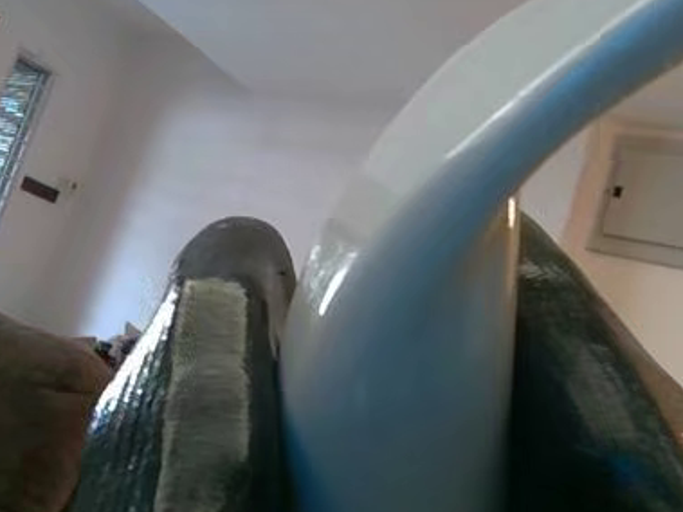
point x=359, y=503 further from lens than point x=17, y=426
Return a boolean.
False

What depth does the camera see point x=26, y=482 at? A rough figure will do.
830 mm, roughly.

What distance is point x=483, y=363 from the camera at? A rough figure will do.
Approximately 60 mm.

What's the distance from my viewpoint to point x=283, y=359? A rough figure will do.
That's 64 mm.

